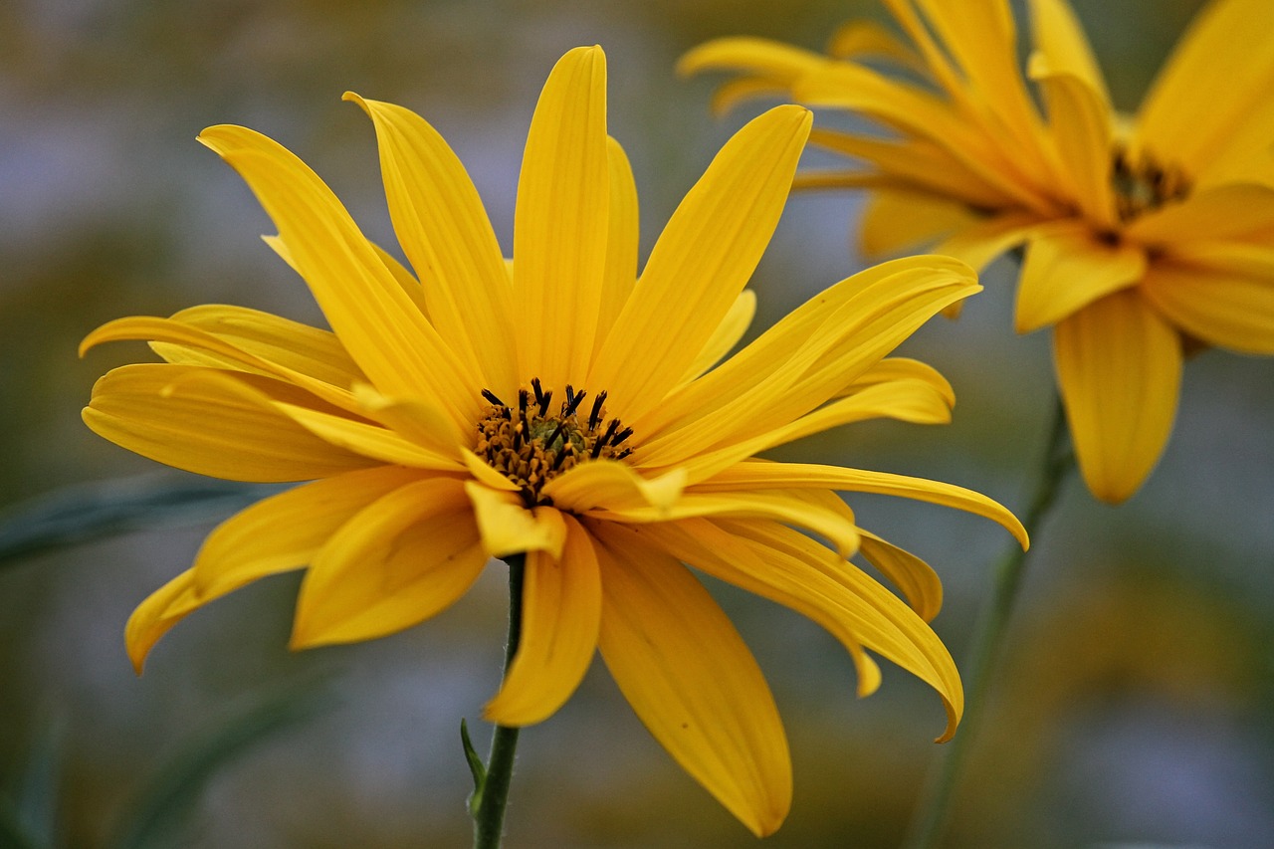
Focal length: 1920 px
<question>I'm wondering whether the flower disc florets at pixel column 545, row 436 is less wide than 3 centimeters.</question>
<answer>Yes</answer>
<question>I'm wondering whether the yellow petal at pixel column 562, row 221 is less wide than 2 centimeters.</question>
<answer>Yes</answer>
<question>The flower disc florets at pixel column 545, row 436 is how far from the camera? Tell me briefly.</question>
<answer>Close to 17.4 centimeters.</answer>
